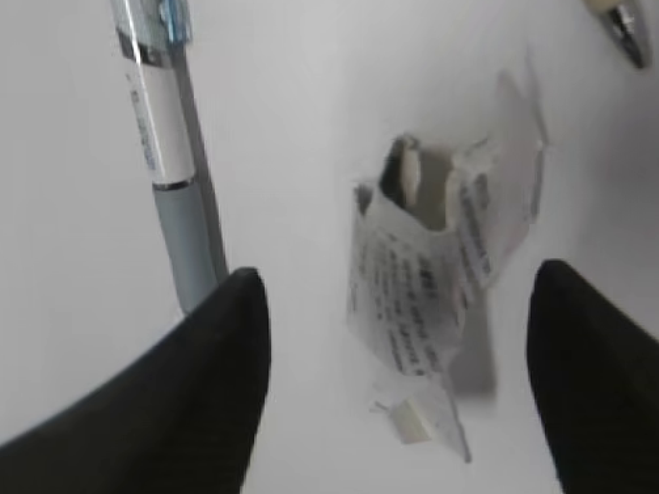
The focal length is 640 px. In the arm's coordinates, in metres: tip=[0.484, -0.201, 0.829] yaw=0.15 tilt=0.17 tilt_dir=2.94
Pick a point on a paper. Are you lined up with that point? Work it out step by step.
Paper: at (431, 271)
Going straight down, the gripper lands at: (407, 283)
Error right in the picture ~ 0.005 m
Error up in the picture ~ 0.006 m
Picture right, in the arm's axes = (cos(yaw), sin(yaw)) = (cos(0.15), sin(0.15)) = (0.989, 0.149)
Picture up, in the arm's axes = (-sin(yaw), cos(yaw)) = (-0.149, 0.989)
Move = error right * picture right + error up * picture up = 0.005 * (0.989, 0.149) + 0.006 * (-0.149, 0.989) = (0.004, 0.007) m
New position = tip + move = (0.484, -0.201) + (0.004, 0.007) = (0.488, -0.194) m
Distance to move = sqrt(0.004**2 + 0.007**2) = 0.008 m
Lined up (within 0.02 m)? 0.008 < 0.02, so yes
